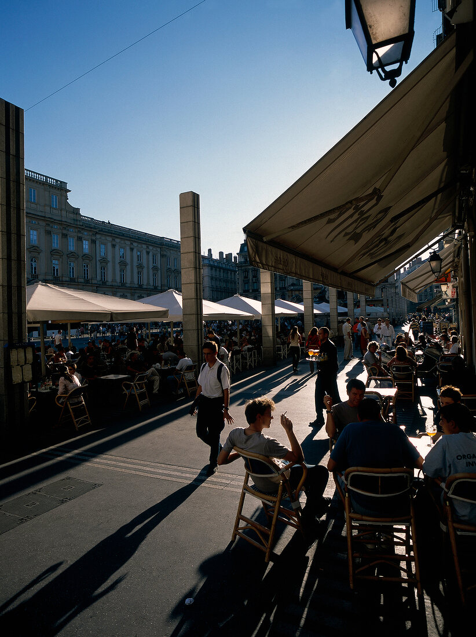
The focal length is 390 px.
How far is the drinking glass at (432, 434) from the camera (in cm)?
391.0
